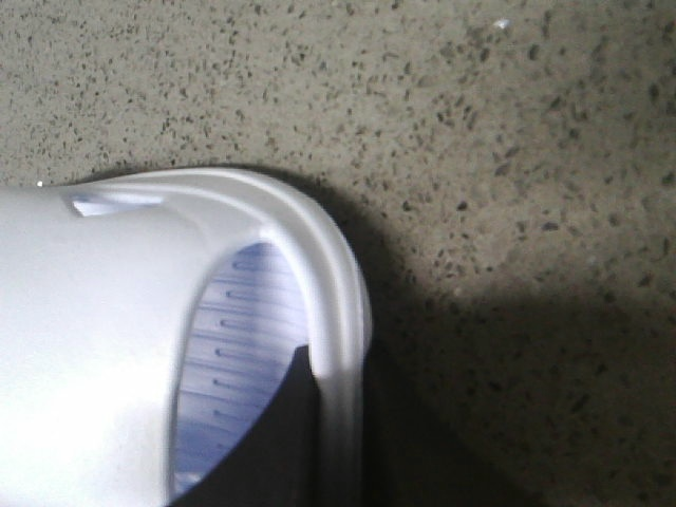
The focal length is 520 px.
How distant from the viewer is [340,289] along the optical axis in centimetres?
10.6

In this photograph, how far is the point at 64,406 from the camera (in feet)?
0.367

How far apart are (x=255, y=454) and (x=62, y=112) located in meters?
0.186

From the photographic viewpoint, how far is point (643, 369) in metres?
0.102

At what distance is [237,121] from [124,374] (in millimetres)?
83

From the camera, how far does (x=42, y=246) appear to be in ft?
0.415

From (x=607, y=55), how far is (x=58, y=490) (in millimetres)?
147

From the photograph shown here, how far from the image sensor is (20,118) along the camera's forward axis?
0.225 m

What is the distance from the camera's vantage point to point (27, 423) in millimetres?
114

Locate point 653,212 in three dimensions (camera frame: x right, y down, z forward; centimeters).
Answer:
(6.0, -0.6, 10.1)

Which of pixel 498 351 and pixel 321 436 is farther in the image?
pixel 498 351

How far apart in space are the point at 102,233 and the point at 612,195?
113 millimetres

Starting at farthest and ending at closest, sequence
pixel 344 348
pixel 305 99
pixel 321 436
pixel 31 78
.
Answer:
pixel 31 78, pixel 305 99, pixel 344 348, pixel 321 436

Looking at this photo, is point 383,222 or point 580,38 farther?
point 383,222

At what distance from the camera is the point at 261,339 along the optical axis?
130 millimetres

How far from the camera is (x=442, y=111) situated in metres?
0.124

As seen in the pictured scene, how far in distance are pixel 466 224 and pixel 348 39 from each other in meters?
0.059

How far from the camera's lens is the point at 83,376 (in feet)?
0.366

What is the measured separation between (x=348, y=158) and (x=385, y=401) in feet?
0.233

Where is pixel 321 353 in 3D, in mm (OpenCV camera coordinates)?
(-4, 21, 99)

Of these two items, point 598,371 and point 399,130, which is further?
point 399,130

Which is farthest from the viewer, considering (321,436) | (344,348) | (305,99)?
(305,99)

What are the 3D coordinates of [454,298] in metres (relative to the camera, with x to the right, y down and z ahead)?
(0.027, 0.013, 0.122)
